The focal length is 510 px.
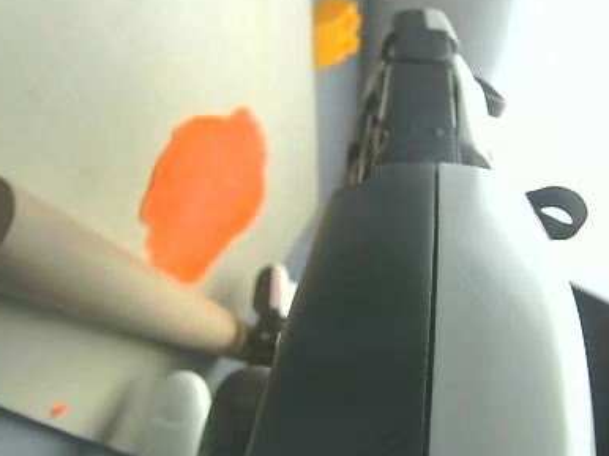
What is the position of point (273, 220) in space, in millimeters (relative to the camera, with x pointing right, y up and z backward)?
(-20, 6, -350)

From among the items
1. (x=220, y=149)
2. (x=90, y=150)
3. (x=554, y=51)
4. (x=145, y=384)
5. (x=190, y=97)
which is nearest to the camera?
(x=90, y=150)

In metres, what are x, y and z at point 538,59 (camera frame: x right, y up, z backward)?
(0.162, 0.117, -0.337)

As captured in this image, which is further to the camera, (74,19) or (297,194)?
(297,194)

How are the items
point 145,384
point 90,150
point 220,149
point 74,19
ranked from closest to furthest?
point 74,19 → point 90,150 → point 220,149 → point 145,384

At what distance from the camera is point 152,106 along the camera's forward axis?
0.195 metres

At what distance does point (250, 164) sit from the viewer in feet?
0.942

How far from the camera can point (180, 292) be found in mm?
233

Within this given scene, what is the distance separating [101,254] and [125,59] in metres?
0.065

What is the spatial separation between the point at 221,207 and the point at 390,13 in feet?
0.626

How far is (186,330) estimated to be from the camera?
0.246m

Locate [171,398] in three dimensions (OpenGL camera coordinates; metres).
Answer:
(-0.076, -0.097, -0.301)

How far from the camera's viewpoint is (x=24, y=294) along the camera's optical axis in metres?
0.150

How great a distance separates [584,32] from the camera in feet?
1.001

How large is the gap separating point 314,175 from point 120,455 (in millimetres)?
222

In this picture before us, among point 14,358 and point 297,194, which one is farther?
point 297,194

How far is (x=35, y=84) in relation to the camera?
14.8cm

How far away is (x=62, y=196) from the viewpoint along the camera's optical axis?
176 millimetres

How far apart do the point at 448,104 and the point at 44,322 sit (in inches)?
6.68

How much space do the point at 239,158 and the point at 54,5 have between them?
0.136 meters

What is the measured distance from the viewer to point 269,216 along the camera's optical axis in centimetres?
34.2

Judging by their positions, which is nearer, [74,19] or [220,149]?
[74,19]

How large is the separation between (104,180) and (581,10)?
28.8 centimetres
